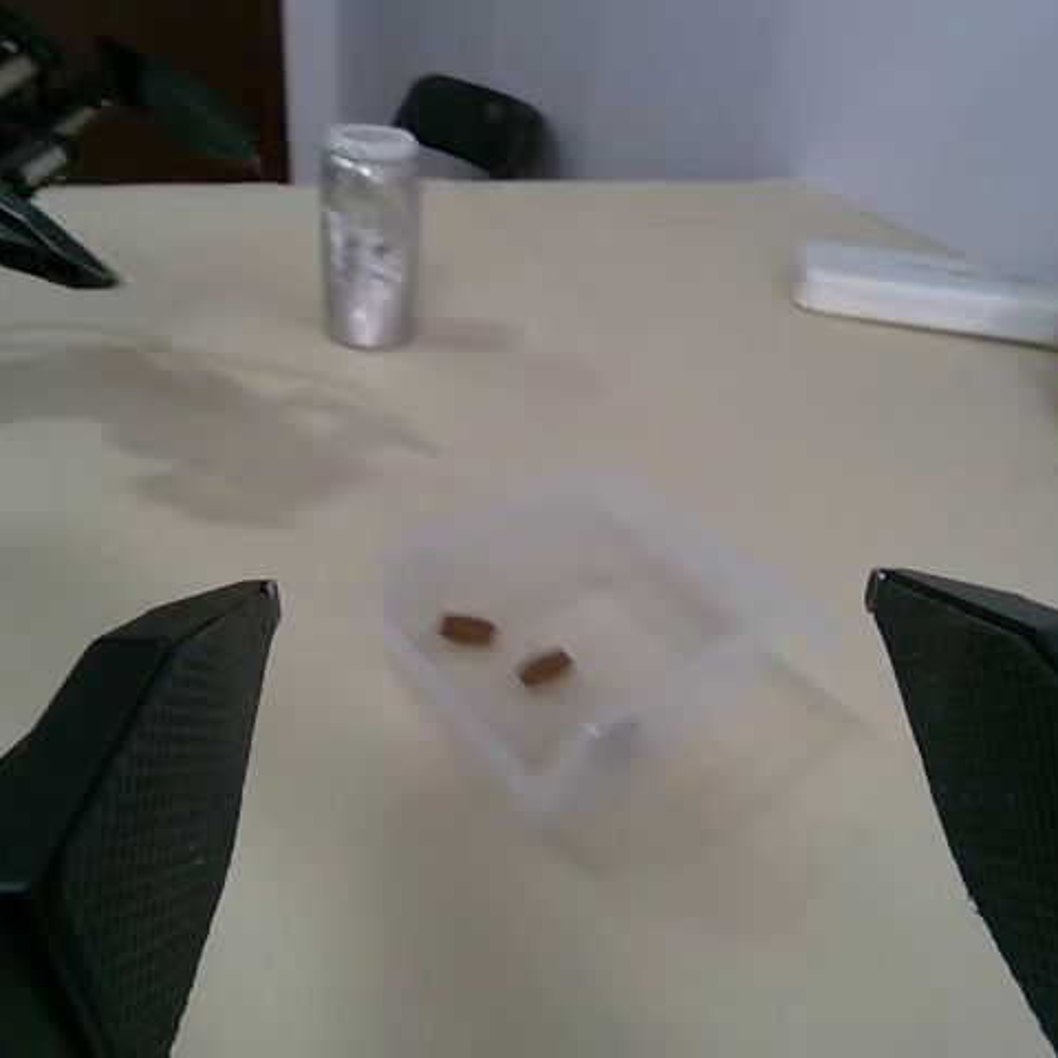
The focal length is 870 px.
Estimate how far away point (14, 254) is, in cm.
30.6
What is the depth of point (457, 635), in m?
0.299
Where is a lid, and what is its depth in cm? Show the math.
Pixel: (355, 142)
Endpoints: (327, 138), (417, 148)
Size in the image = √((417 − 327)² + (148 − 138)²) = 91 px
Actual size ≈ 4.5 cm
Distance = focal length × actual size / size in the image = 870 × 4.5 / 91 = 43.0 cm
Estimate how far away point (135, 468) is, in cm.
36.5
